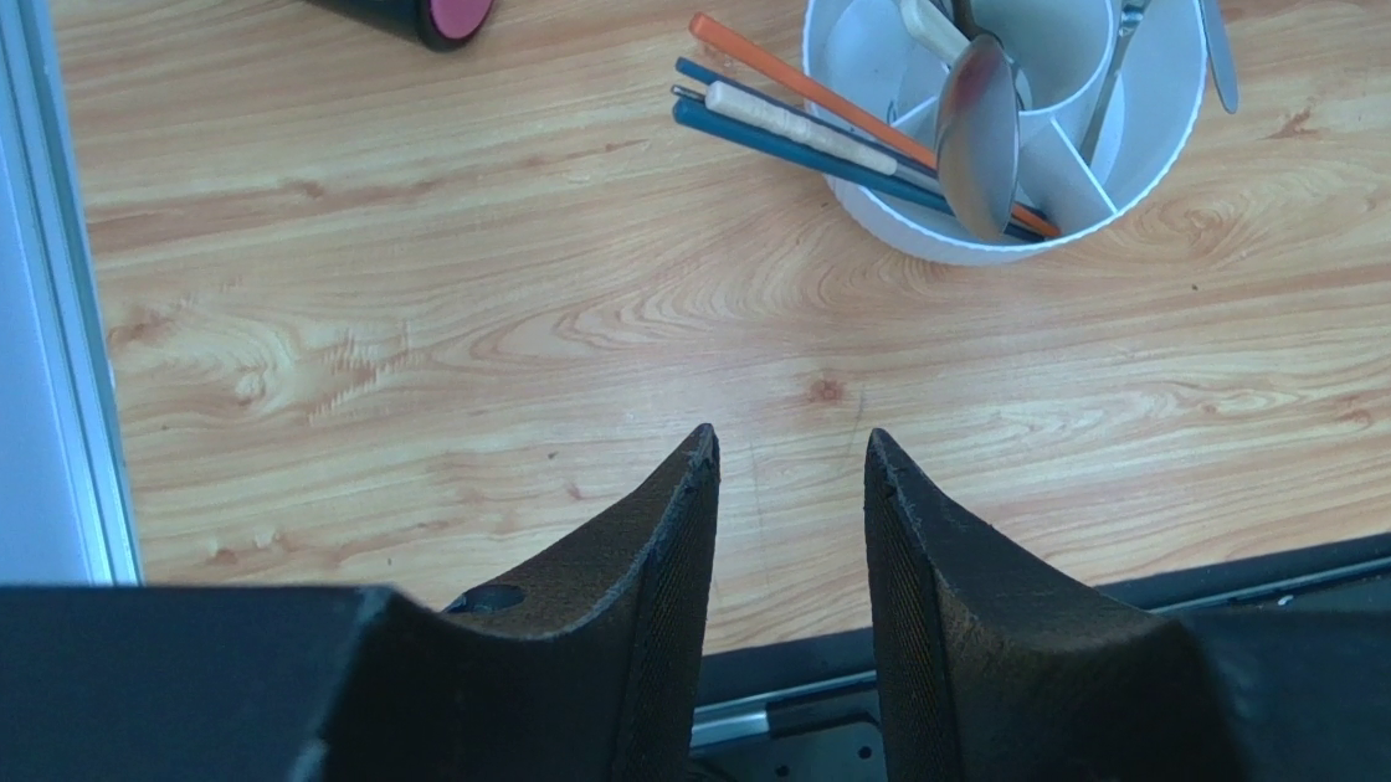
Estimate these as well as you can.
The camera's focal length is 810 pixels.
What length does the silver spoon at (x=979, y=122) have (inches)?
2 inches
